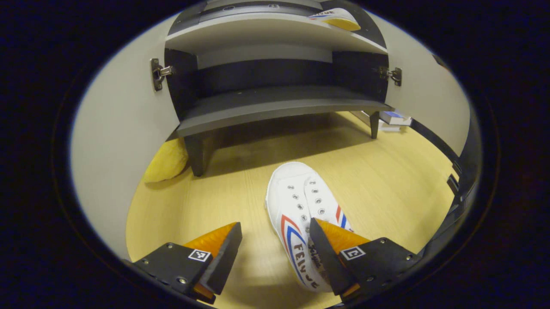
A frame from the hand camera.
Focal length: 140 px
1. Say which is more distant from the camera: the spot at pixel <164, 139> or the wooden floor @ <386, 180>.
wooden floor @ <386, 180>
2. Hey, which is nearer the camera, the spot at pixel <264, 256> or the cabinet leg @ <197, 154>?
spot at pixel <264, 256>
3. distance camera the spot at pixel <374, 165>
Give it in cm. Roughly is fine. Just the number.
23
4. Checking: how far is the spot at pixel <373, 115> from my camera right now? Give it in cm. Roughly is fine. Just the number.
28
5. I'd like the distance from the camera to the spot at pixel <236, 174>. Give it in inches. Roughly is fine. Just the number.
9
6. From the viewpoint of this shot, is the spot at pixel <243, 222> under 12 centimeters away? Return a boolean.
False
